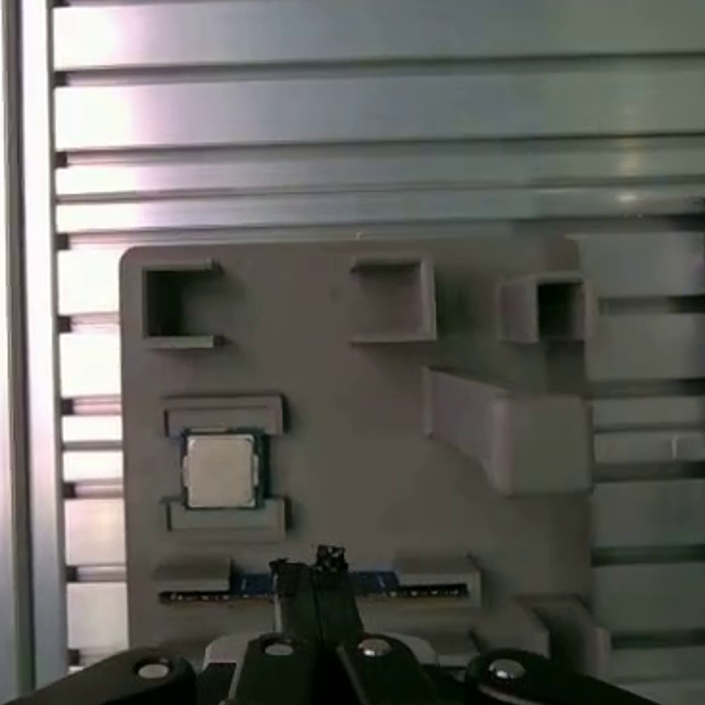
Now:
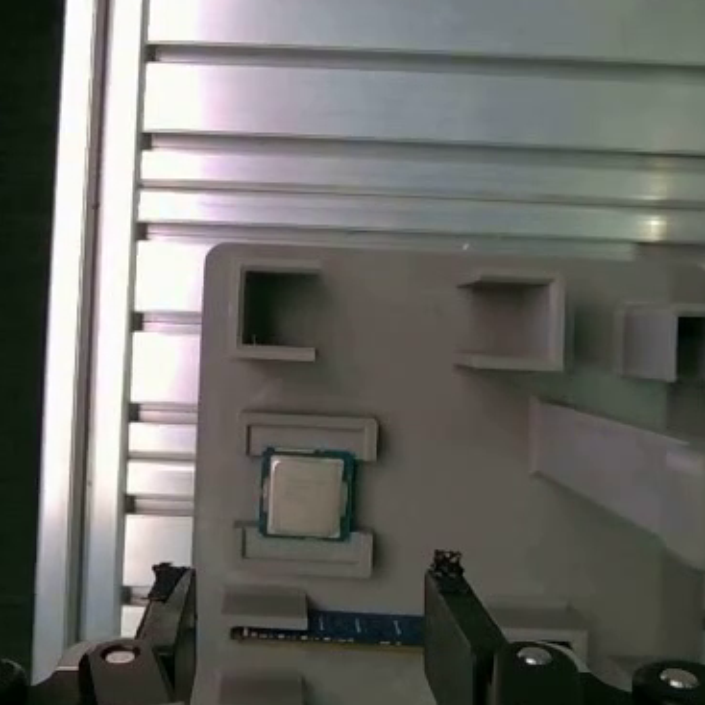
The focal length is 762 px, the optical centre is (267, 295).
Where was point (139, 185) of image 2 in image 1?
[55, 200]
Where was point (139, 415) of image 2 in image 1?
[72, 409]
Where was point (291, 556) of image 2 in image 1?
[212, 525]
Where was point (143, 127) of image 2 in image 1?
[56, 147]
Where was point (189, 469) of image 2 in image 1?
[118, 455]
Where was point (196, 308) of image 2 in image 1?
[116, 308]
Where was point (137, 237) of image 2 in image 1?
[57, 247]
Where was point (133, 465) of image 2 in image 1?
[69, 455]
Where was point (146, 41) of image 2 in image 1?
[53, 68]
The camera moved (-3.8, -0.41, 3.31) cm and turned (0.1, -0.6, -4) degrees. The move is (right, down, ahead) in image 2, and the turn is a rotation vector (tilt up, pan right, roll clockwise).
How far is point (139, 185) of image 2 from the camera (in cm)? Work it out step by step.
Same point in image 1: (55, 200)
Lens distortion: small
Corrected for the turn = (55, 200) rotated by (-0.1, 0.6, 4) degrees = (71, 187)
Shift in x = 71 − 139 = -68 px
Pixels from centre = 71 − 267 = -196 px
Depth = (focal length × move right − pixels from centre × move ahead) ÷ shift = (762 × (-3.8) − (-196) × 3.31) ÷ (-68) = (-2895.6 − (-648.76)) ÷ (-68) = -2246.84 ÷ (-68) = 33.0 cm
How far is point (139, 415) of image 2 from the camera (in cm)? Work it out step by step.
Same point in image 1: (72, 409)
Lens distortion: small
Corrected for the turn = (72, 409) rotated by (-0.1, 0.6, 4) degrees = (73, 396)
Shift in x = 73 − 139 = -66 px
Pixels from centre = 73 − 267 = -194 px
Depth = (focal length × move right − pixels from centre × move ahead) ÷ shift = (762 × (-3.8) − (-194) × 3.31) ÷ (-66) = (-2895.6 − (-642.14)) ÷ (-66) = -2253.46 ÷ (-66) = 34.1 cm
